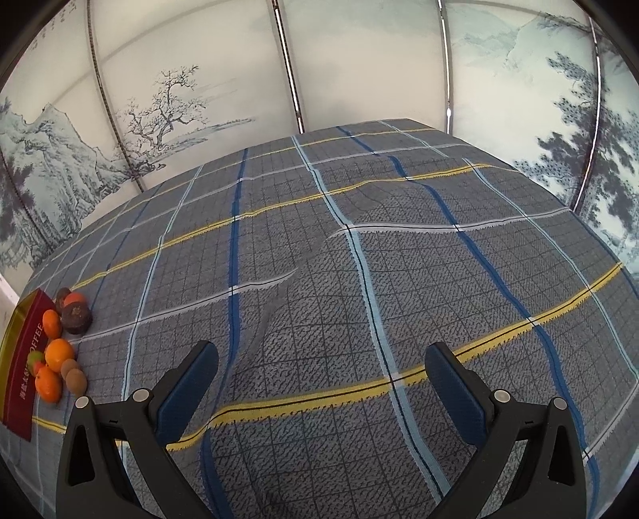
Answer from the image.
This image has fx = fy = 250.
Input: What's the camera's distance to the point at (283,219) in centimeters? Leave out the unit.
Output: 23.9
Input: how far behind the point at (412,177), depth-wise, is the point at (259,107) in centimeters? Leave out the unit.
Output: 24.1
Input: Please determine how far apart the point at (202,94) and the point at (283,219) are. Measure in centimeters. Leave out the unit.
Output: 50.1
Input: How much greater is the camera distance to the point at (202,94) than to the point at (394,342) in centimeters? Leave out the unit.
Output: 31.0
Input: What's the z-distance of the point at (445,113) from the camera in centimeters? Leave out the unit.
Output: 60.4
